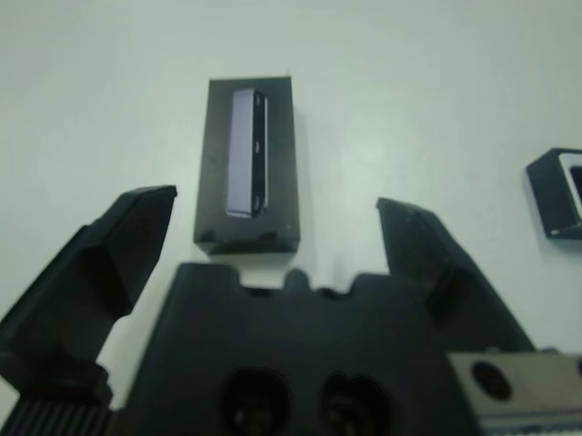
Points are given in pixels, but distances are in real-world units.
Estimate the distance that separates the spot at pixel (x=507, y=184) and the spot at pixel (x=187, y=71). 23.7cm.
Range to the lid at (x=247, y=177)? 15.0cm.
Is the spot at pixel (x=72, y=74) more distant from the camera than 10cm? Yes.
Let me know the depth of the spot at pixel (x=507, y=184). 16.1cm.
